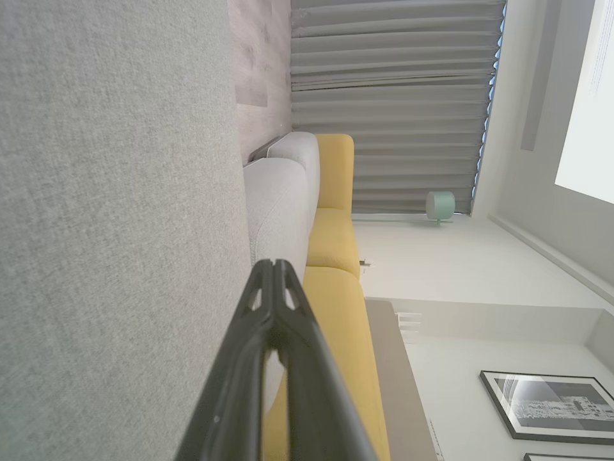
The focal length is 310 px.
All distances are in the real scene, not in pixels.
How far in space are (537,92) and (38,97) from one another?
13.064ft

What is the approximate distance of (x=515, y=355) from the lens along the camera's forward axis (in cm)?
201.2

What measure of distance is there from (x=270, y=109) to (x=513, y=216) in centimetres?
272.3

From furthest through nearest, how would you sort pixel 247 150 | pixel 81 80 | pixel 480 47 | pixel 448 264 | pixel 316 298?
pixel 480 47, pixel 448 264, pixel 247 150, pixel 316 298, pixel 81 80

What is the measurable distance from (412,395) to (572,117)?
262.2 centimetres

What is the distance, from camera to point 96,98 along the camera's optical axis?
132 mm

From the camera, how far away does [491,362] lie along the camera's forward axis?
194.4cm

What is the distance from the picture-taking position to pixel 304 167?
1.681 m

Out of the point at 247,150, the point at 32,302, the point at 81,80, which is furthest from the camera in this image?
the point at 247,150

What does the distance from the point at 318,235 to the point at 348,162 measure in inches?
39.94

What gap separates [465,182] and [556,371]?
7.615ft

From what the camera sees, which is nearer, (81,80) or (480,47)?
(81,80)

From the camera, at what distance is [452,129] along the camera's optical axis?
11.651 ft

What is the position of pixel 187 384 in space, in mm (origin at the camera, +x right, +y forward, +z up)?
(-87, 214, -112)

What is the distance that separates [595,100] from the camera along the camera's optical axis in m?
2.454

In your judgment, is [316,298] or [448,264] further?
[448,264]

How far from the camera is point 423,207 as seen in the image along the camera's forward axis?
12.736 ft

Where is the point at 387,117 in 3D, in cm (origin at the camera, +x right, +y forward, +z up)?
(86.0, 353.6, 121.2)

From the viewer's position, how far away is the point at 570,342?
2123mm

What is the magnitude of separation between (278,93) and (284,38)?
2.018ft

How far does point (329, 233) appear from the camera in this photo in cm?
227.6

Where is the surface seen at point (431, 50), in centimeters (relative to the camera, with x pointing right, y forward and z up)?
(122.8, 330.0, 178.4)

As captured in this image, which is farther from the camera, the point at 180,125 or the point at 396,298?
the point at 396,298
